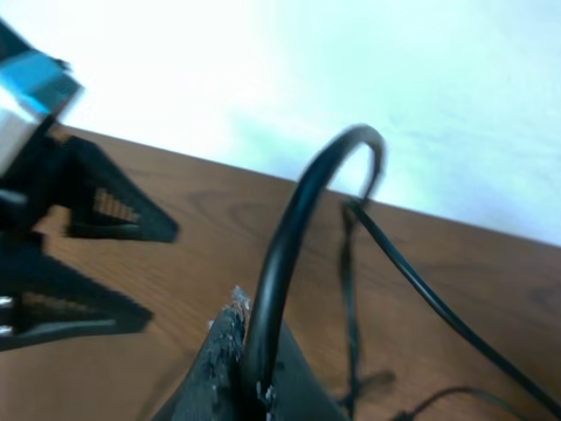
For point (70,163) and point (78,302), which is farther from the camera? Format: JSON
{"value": "point (70,163)"}

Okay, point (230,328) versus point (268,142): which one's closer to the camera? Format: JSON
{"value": "point (230,328)"}

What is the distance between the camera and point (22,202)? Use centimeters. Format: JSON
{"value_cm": 17.1}

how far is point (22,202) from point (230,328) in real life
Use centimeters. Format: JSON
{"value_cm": 14.8}

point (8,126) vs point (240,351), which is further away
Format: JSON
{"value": "point (8,126)"}

